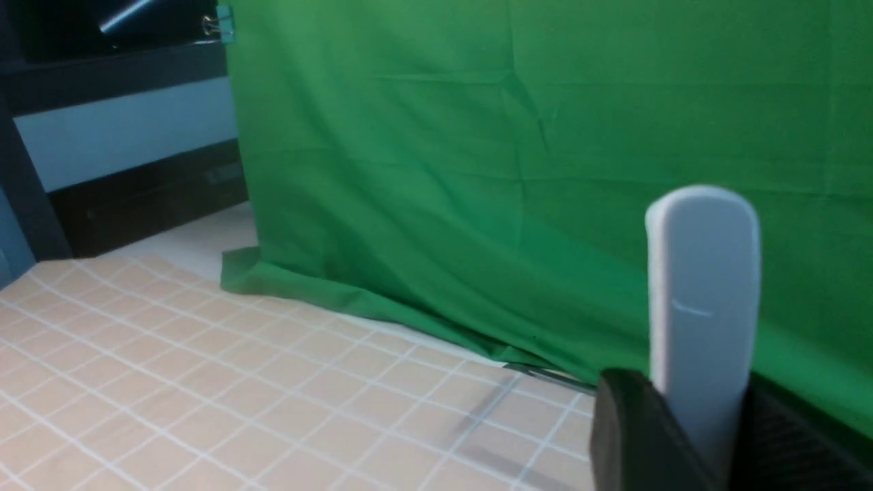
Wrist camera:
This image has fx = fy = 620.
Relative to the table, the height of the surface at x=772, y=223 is 136mm.
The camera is 281mm above the table.
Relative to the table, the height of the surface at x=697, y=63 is 225mm.
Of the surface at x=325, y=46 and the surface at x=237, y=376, the surface at x=325, y=46 is higher.
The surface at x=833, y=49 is 232mm above the table.
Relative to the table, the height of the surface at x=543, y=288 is 64mm.
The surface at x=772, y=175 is 164mm above the table.
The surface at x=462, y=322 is 16mm above the table.
